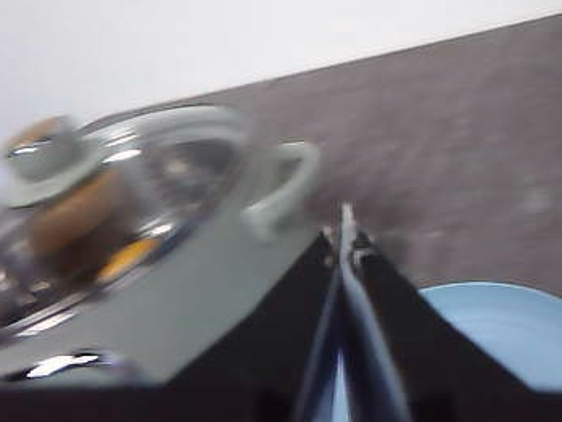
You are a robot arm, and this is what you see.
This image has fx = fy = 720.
Best lateral move for the gripper to clear the steamer seen at (187, 305): right.
Moving the plate seen at (524, 342) over to the steamer seen at (187, 305) requires a horizontal shift in the frame to the left.
